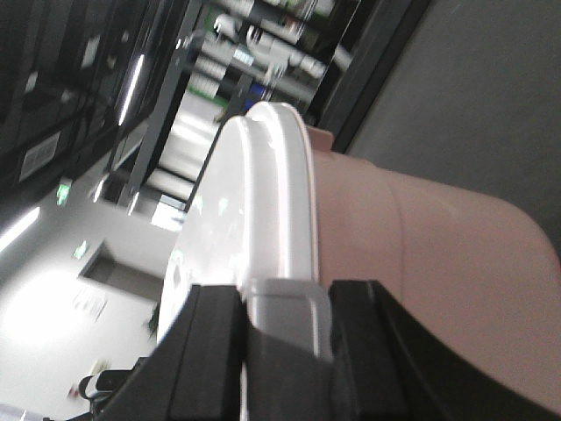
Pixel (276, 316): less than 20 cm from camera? yes
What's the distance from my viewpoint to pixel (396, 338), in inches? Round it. 3 in
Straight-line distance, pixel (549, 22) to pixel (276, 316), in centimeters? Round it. 57 cm
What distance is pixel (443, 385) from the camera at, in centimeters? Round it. 7 cm
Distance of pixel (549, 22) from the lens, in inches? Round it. 20 in
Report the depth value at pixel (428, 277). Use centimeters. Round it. 15 cm
